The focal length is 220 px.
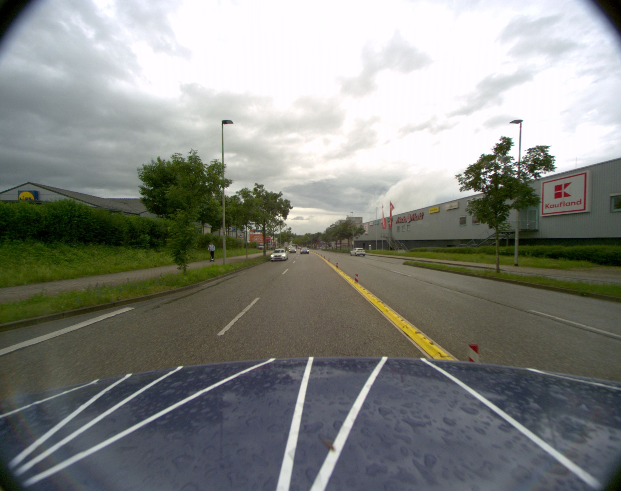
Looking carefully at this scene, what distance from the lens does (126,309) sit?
6.37 m

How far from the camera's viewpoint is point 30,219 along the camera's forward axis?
11730 millimetres

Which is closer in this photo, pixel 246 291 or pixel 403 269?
pixel 246 291

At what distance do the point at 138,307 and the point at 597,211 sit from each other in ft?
117

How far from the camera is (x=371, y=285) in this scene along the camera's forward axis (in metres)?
9.08

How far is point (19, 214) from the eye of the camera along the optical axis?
11377 mm

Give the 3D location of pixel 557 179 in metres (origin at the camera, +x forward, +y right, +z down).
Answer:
(23.53, 26.57, -7.40)

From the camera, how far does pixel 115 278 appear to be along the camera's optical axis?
36.8 ft

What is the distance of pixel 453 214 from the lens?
39160 mm

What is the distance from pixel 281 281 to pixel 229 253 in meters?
24.3

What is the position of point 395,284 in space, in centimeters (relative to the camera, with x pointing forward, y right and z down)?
(920, 354, 156)

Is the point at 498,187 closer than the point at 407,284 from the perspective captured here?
No

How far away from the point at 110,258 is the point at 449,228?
46786 mm

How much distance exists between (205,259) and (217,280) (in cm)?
1496

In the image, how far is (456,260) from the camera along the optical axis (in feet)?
73.2

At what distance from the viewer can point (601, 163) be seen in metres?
20.4

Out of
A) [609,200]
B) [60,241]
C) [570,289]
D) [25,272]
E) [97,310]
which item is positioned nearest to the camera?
[97,310]

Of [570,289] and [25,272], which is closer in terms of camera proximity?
[570,289]

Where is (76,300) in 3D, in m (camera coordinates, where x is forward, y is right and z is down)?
(6.07, -6.56, 1.46)

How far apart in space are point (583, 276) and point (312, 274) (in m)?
14.4

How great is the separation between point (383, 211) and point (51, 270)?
44.2 metres

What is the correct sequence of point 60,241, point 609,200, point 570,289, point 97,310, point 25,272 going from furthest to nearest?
point 609,200, point 60,241, point 25,272, point 570,289, point 97,310

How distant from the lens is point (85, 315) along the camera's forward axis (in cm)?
548
